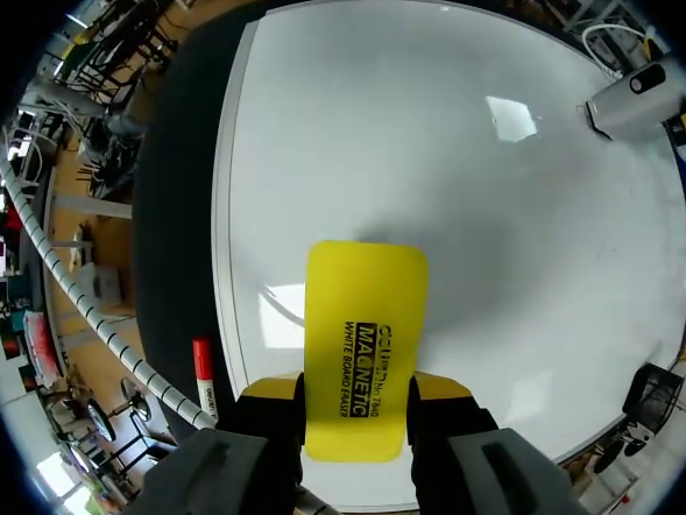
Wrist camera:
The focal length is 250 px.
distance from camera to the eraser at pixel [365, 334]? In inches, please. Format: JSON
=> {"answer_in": 3.5}
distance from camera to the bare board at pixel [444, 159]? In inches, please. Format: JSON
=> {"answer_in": 6.1}
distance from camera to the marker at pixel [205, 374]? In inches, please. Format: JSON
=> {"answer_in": 6.7}
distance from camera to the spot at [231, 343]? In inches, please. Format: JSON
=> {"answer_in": 6.7}
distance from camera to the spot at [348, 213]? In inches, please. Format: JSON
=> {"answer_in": 6.4}
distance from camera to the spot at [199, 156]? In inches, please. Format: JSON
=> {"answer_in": 7.1}
